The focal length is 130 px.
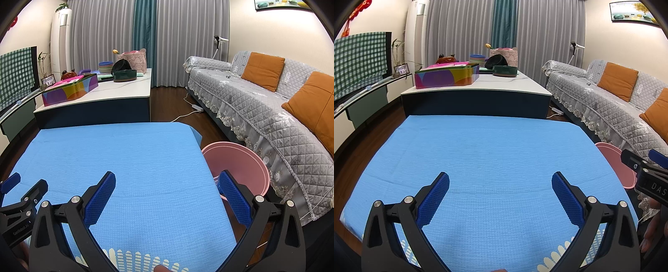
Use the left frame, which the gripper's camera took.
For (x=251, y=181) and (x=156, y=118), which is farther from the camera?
(x=156, y=118)

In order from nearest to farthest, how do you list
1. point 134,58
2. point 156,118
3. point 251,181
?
point 251,181, point 134,58, point 156,118

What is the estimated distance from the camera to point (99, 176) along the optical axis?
0.256m

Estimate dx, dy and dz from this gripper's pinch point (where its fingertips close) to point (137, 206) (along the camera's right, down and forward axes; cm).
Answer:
(-5.7, 9.1, 8.0)

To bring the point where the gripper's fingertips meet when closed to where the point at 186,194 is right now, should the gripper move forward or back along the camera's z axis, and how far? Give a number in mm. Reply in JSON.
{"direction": "forward", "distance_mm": 106}

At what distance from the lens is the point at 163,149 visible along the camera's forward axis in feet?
1.130

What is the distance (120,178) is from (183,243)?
0.610 ft

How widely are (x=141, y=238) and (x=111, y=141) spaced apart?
0.941 feet

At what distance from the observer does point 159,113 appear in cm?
126.5

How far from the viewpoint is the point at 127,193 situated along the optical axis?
231mm

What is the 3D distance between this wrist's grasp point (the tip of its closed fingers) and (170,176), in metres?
0.152

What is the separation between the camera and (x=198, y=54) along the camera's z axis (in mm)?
1870

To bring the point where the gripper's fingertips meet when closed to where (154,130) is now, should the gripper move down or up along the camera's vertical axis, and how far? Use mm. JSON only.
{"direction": "up", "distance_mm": 59}

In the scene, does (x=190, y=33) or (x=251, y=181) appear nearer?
(x=251, y=181)

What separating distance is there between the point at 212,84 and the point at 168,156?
0.902 metres

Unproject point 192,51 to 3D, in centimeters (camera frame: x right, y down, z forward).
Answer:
(44.1, -148.0, 184.2)

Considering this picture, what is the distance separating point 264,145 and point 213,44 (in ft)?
7.038

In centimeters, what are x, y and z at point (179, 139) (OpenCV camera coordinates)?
(3.7, 0.5, 38.5)

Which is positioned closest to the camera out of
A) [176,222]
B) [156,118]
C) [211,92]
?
[176,222]

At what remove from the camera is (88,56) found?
5.237 ft

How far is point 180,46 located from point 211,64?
2.275ft

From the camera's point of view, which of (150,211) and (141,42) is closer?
(150,211)

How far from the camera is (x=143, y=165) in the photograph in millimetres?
295

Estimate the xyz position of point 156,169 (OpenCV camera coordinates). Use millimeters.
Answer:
(-24, 73, 286)

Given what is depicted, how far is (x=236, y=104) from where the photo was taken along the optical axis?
0.687m

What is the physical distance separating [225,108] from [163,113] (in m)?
0.643

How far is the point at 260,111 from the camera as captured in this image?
19.42 inches
